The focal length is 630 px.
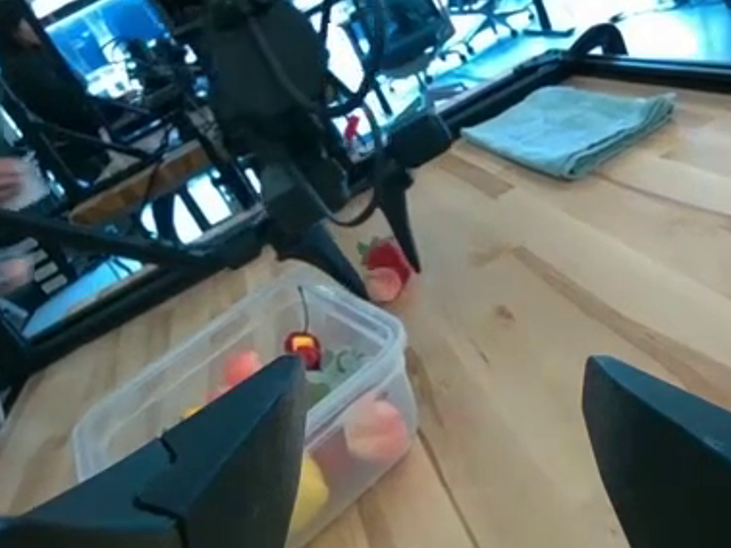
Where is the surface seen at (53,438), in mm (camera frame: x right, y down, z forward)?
(-271, 144, 561)

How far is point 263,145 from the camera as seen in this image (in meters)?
0.379

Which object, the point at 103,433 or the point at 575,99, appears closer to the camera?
the point at 103,433

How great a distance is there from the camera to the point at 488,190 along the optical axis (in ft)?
1.885

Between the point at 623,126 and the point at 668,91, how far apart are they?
9.6 cm

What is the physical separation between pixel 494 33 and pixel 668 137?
3474mm

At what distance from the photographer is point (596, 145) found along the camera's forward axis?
1.681 ft

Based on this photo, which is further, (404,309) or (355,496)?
(404,309)

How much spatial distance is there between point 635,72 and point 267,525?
2.199ft

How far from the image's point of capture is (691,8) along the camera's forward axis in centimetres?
357.7

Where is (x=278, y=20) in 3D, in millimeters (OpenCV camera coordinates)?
(-47, -139, 349)

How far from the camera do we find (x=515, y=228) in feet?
1.603

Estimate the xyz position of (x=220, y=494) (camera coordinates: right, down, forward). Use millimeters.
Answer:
(-15, 23, 66)

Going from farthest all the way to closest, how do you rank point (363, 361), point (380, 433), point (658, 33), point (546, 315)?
point (658, 33) > point (546, 315) > point (363, 361) > point (380, 433)

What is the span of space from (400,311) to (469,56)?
3.509 m

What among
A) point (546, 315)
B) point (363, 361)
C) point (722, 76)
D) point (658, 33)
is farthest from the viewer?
point (658, 33)

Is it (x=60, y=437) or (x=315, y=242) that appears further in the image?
(x=60, y=437)

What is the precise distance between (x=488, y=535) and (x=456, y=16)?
373.5 centimetres

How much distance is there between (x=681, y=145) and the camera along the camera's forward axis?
475mm

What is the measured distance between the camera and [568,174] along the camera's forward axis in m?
0.510

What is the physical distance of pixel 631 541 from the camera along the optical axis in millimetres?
88

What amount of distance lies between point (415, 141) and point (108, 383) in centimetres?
38.8

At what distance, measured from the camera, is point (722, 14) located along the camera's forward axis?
10.737 feet
